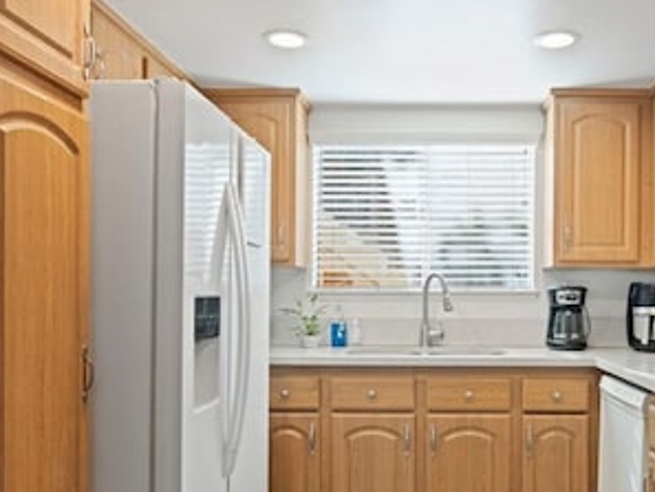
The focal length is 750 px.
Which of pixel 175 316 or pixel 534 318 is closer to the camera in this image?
pixel 175 316

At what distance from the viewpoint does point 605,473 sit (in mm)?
2995

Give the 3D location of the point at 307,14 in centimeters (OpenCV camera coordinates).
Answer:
(-6, -82, 276)

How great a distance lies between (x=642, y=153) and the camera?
3537mm

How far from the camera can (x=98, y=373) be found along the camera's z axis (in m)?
2.06

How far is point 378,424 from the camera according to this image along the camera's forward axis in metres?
3.35

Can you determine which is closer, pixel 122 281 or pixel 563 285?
pixel 122 281

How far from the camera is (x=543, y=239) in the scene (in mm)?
3911

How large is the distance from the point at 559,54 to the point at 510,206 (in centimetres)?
111

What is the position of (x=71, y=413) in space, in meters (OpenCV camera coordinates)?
(-0.62, 0.42, 1.91)

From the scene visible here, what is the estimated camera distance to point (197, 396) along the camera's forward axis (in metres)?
2.23

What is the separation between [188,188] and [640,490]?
6.00 ft

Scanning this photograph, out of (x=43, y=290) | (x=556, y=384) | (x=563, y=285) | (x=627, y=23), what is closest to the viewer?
(x=43, y=290)

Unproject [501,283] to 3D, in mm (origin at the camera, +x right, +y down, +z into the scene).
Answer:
(953, 205, 3966)

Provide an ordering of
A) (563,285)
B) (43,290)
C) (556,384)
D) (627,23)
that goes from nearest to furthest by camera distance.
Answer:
1. (43,290)
2. (627,23)
3. (556,384)
4. (563,285)

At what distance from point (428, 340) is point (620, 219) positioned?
45.9 inches

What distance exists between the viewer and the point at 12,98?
1.68 meters

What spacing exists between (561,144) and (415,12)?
4.22ft

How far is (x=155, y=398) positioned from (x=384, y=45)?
172 centimetres

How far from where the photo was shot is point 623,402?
271cm

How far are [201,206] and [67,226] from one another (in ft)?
1.30

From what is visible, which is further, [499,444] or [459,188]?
[459,188]

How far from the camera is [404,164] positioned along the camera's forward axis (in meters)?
4.08
